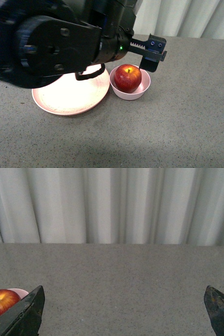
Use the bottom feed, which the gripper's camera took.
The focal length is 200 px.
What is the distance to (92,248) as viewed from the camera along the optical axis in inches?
27.21

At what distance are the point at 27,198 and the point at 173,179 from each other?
482mm

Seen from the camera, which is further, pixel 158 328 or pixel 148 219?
pixel 148 219

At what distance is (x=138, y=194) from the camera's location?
65.3 cm

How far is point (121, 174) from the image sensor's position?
0.632 meters

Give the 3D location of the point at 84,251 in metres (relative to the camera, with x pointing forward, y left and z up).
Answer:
(0.674, 0.095, 0.002)

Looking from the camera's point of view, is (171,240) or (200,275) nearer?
(200,275)

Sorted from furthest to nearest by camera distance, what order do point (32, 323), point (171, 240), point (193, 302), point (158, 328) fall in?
point (171, 240), point (193, 302), point (158, 328), point (32, 323)

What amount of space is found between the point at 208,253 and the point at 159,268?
0.208 metres

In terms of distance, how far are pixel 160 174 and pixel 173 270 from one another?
316 millimetres

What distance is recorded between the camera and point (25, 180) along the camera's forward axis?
1.950 ft

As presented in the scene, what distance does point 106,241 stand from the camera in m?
0.736

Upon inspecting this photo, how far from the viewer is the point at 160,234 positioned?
756mm

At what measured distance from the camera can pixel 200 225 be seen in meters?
0.728

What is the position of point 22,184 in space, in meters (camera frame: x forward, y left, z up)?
(0.593, 0.281, 0.212)

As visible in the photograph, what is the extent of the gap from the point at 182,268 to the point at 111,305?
0.268 m

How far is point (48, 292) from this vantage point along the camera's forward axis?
1.660 feet

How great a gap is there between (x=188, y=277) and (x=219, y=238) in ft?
0.960

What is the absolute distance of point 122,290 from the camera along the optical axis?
1.687ft

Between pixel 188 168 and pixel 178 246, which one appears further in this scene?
pixel 178 246

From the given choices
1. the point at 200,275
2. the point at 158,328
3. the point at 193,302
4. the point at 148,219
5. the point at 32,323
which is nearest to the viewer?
the point at 32,323

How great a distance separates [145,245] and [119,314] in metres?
0.331

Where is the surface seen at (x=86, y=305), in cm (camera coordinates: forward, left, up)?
(47.0, 6.1, -12.8)
